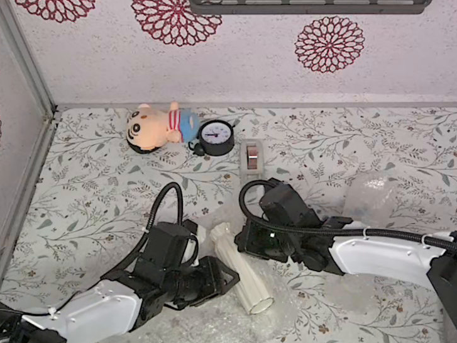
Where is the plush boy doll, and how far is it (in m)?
(148, 129), 1.083 m
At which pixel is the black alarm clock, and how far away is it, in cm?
(215, 137), 113.7 cm
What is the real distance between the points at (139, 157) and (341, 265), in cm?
62.7
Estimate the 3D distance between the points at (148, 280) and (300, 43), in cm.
69.2
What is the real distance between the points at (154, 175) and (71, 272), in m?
0.282
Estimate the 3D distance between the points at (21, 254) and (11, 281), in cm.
5.7
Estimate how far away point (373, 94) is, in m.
1.267
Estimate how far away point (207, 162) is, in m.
1.127
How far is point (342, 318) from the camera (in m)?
0.887
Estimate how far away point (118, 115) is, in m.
1.228
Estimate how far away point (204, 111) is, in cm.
123.2
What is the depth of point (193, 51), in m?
1.154
